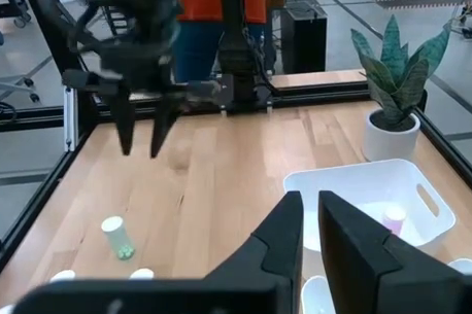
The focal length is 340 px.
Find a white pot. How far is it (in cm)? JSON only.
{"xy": [388, 145], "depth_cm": 58.3}
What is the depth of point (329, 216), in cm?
9.1
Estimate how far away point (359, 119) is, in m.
0.742
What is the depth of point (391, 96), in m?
0.536
